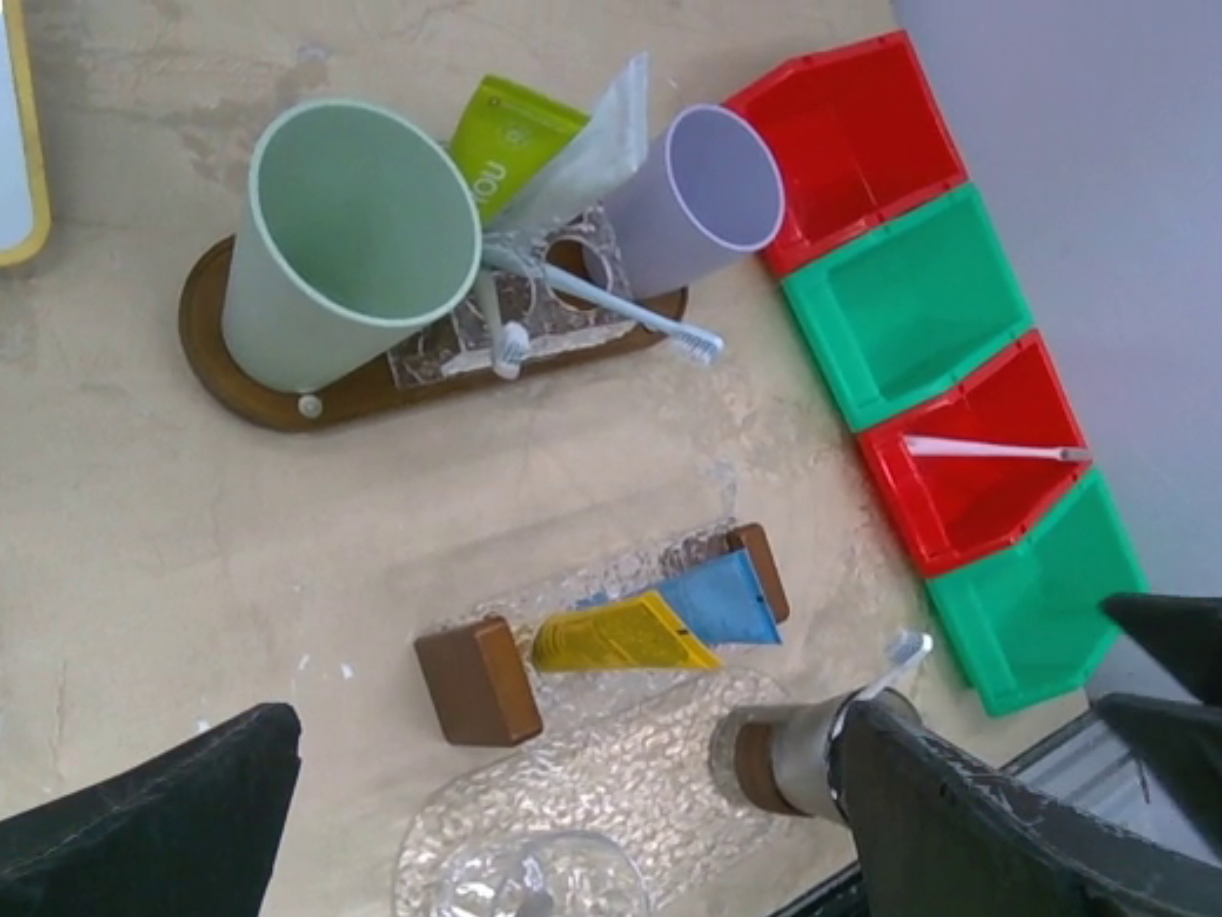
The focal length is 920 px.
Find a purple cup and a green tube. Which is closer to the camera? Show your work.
Purple cup: pixel (696, 158), depth ≈ 50.0 cm
Green tube: pixel (515, 130), depth ≈ 36.8 cm
Depths: 36.8 < 50.0
Answer: green tube
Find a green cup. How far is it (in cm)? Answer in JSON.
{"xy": [358, 243], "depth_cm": 40.9}
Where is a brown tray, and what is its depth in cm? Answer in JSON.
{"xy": [367, 393], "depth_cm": 46.0}
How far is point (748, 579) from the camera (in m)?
0.404
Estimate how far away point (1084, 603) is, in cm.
74.0
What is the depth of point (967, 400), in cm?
74.1
